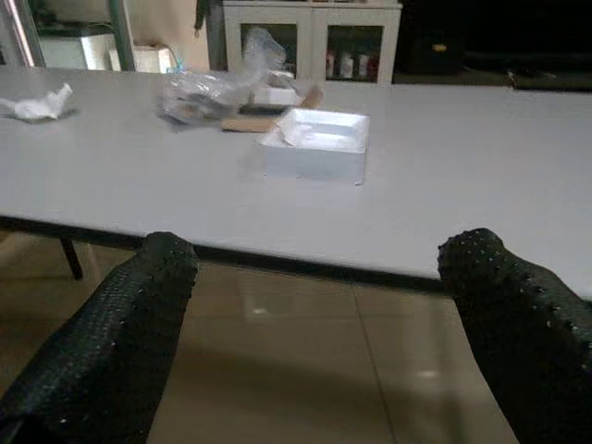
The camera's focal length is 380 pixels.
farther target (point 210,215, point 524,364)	point 210,215
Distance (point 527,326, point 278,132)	34.2 centimetres
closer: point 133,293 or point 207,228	point 133,293
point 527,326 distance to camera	6.9 centimetres
